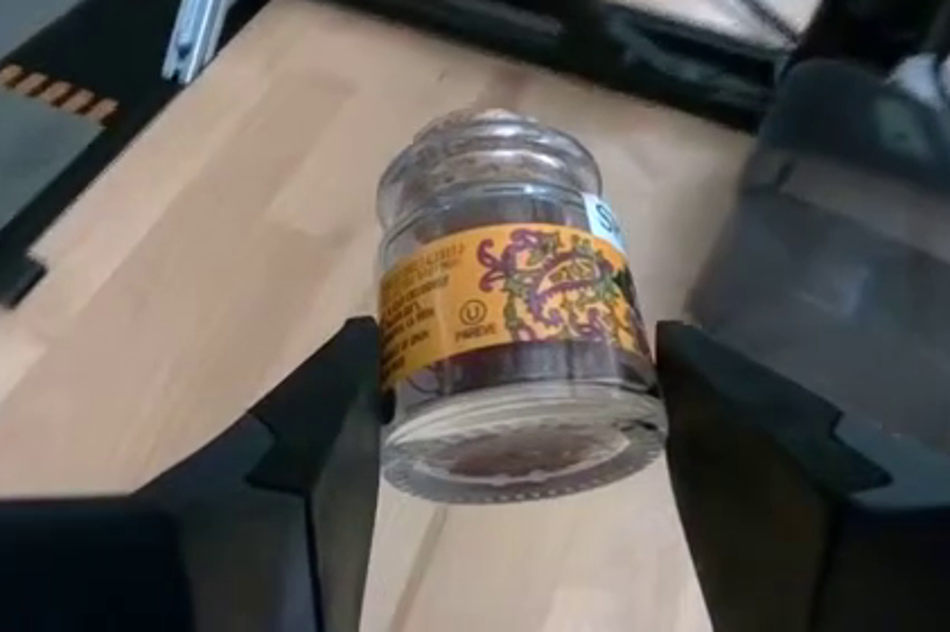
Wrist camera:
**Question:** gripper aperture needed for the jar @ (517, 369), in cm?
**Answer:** 3.7 cm.

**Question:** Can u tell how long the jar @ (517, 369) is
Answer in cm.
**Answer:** 6.1 cm.

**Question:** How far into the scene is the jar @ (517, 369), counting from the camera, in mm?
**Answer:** 91 mm.

